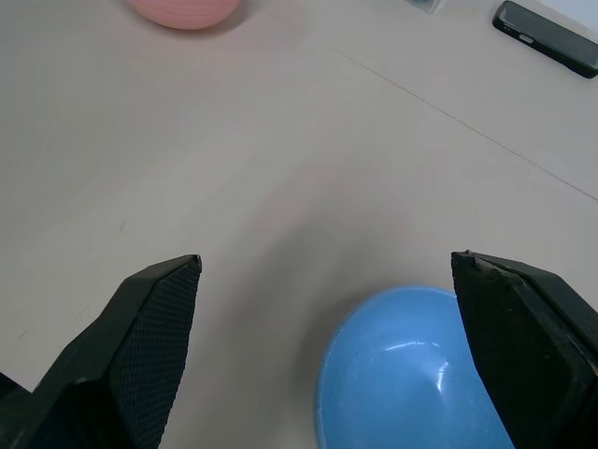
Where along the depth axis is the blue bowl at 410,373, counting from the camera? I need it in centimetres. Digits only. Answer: 24.1
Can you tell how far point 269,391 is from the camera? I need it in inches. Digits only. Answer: 8.8
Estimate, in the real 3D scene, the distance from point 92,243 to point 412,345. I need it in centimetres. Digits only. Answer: 22.2
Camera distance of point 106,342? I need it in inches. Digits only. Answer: 2.4
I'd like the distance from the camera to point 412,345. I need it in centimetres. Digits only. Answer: 24.4
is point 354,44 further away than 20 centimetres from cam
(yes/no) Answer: yes
